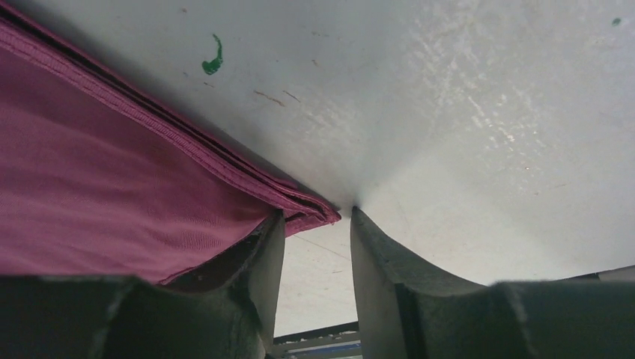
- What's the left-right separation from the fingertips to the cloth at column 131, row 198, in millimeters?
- 76 millimeters left
